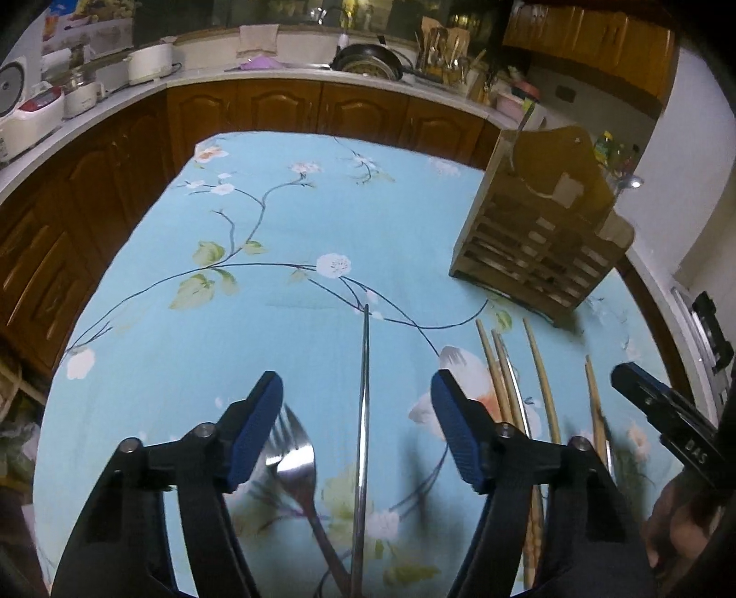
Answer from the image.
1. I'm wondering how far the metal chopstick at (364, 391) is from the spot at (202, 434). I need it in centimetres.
12.1 cm
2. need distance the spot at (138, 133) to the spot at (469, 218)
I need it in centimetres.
121.5 cm
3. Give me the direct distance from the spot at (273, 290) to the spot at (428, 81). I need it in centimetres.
144.5 cm
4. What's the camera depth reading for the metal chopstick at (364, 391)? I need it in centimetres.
17.7 cm
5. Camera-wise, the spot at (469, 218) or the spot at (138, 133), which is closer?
The spot at (469, 218)
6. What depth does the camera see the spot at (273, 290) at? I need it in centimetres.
21.4 cm
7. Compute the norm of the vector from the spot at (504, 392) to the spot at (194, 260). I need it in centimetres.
27.9 cm
